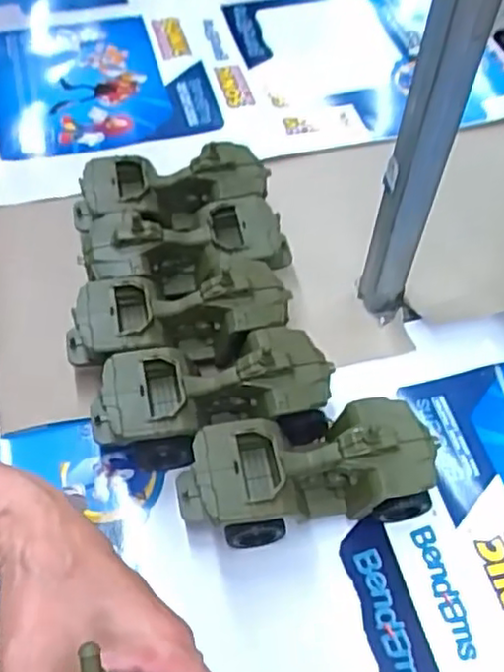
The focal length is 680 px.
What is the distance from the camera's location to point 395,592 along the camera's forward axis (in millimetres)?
498

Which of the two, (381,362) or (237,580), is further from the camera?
(381,362)

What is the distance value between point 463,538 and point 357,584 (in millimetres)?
90

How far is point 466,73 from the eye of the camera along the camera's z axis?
1.559 feet

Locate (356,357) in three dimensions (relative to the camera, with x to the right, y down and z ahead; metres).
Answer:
(0.095, 0.021, 0.626)

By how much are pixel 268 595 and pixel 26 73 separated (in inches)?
27.94

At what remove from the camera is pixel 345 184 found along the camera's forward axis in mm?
783

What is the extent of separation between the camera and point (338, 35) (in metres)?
0.977

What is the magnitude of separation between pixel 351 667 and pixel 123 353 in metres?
0.289

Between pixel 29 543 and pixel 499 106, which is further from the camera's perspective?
pixel 499 106

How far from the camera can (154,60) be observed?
85.6 cm

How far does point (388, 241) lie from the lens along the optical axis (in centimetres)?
59.2

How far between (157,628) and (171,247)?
42.2 cm

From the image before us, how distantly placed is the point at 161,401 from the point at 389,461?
0.595 feet

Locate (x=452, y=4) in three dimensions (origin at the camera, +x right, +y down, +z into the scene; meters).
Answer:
(0.120, -0.199, 0.437)

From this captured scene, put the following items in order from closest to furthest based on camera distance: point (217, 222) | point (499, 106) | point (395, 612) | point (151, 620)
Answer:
point (151, 620) → point (395, 612) → point (217, 222) → point (499, 106)

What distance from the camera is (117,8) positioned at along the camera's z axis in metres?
0.946

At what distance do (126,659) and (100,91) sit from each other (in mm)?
752

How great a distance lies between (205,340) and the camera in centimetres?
59.1

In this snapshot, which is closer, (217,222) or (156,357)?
(156,357)

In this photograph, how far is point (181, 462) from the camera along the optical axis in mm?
540

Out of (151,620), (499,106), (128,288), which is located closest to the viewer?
(151,620)

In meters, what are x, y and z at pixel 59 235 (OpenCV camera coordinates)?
(-0.208, -0.107, 0.734)
